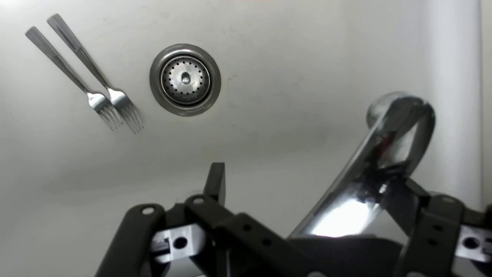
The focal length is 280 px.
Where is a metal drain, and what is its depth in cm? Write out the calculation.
Position in the image: (185, 74)
Endpoints: (179, 44), (190, 115)
Apparent size = sqrt((190 - 179)**2 + (115 - 44)**2) = 72 px
Physical size ~ 11.4 cm
Depth = focal length * physical size / apparent size = 280 * 11.4 / 72 = 44.3 cm
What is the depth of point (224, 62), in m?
0.458
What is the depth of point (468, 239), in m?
0.113
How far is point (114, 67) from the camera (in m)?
0.444
